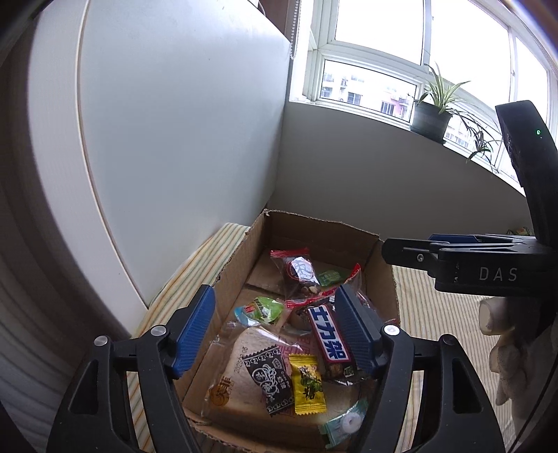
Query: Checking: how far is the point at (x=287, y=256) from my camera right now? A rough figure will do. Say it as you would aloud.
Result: ten inches
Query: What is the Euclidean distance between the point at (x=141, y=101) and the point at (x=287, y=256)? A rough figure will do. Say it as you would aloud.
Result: nine inches
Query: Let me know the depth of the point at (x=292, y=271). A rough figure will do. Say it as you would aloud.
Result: nine inches
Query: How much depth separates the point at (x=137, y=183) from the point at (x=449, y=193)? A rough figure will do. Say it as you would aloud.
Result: seventeen inches
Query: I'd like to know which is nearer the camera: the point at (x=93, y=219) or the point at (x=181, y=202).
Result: the point at (x=93, y=219)
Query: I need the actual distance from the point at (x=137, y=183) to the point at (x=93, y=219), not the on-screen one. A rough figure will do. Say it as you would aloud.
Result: two inches
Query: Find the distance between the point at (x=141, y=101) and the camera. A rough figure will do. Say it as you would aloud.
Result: five inches
